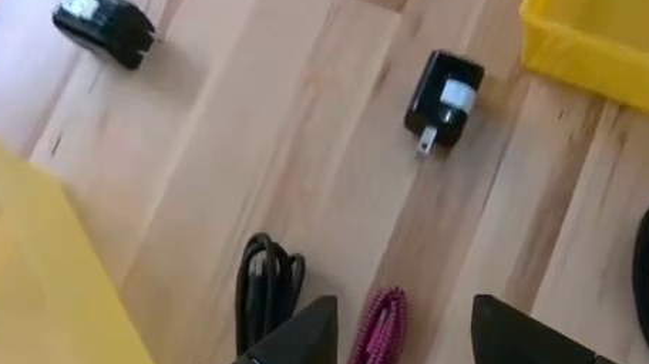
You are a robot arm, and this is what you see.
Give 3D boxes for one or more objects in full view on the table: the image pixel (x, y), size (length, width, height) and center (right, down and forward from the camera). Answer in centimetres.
1. black power adapter: [443, 100], [5.5, 3.2, 3.2], [6.5, -3.9, 26.3] cm

